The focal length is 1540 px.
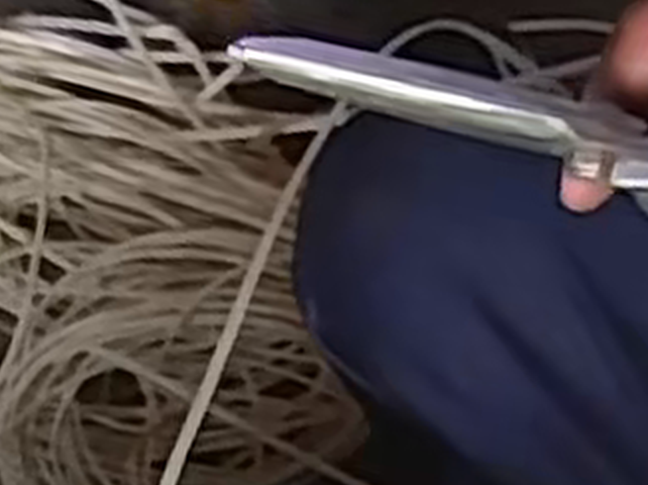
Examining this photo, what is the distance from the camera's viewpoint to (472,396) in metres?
0.490

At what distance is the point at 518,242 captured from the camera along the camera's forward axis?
1.547ft

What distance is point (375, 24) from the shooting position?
84.6 centimetres

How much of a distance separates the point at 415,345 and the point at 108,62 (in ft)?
1.208

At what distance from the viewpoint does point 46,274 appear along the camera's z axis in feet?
3.007

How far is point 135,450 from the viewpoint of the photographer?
0.924m

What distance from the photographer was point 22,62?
0.826m

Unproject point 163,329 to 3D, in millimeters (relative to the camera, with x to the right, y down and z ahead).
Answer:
(-88, 48, 841)

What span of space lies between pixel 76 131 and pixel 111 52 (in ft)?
0.150

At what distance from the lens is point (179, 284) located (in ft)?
2.796

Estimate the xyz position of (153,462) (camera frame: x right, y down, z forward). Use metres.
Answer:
(-0.102, 0.132, 0.913)

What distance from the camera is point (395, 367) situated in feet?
1.630

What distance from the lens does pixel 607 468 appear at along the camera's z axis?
48.5 centimetres

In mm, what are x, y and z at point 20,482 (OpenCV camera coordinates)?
(-184, 146, 928)
